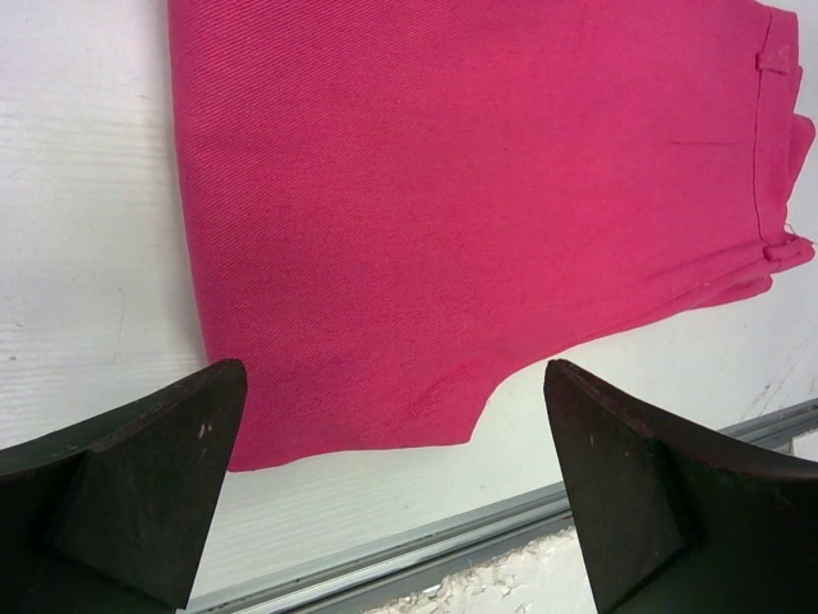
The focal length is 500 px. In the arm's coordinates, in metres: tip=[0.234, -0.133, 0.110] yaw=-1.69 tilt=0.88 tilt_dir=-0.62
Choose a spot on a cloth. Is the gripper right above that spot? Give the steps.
Cloth: at (473, 218)
Where the gripper would land: (301, 325)
Error right in the picture ≈ 0.101 m
Error up in the picture ≈ 0.049 m
Picture right, in the arm's axes = (cos(yaw), sin(yaw)) = (cos(-1.69), sin(-1.69)) = (-0.119, -0.993)
Picture up, in the arm's axes = (-sin(yaw), cos(yaw)) = (0.993, -0.119)
Move = error right × picture right + error up × picture up = 0.101 × (-0.119, -0.993) + 0.049 × (0.993, -0.119) = (0.037, -0.106) m
Goal = tip + move = (0.234, -0.133) + (0.037, -0.106) = (0.271, -0.239) m
Distance to move = √(0.037² + (-0.106)²) = 0.112 m
Lined up (within 0.02 m)? 0.112 ≥ 0.02, so no
